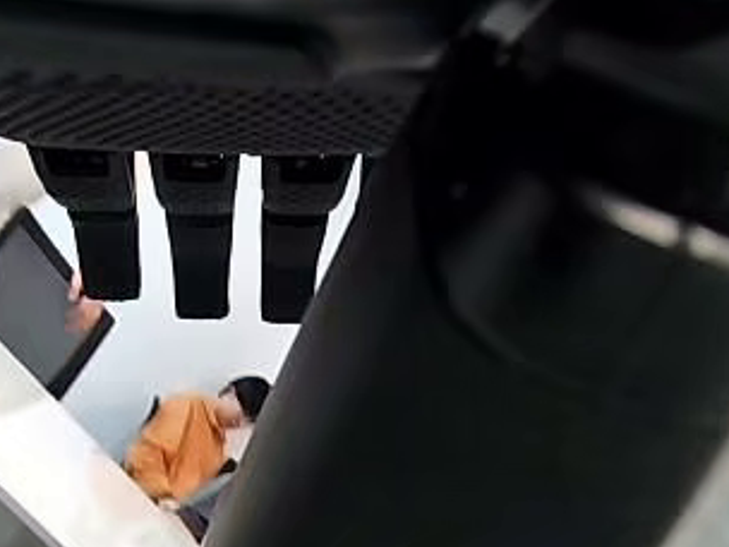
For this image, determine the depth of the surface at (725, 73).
I'd say 5 cm.
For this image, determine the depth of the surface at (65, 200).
I'd say 13 cm.
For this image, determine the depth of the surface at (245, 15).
I'd say 5 cm.
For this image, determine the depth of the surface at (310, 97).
I'd say 7 cm.
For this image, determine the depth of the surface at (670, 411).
I'd say 5 cm.
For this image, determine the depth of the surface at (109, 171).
I'd say 12 cm.
